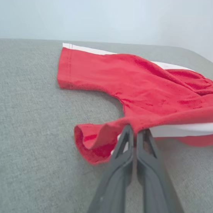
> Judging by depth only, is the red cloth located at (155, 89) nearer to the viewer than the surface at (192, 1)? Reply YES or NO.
YES
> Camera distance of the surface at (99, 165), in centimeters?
19.0
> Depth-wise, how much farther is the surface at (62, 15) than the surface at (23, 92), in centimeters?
27.2
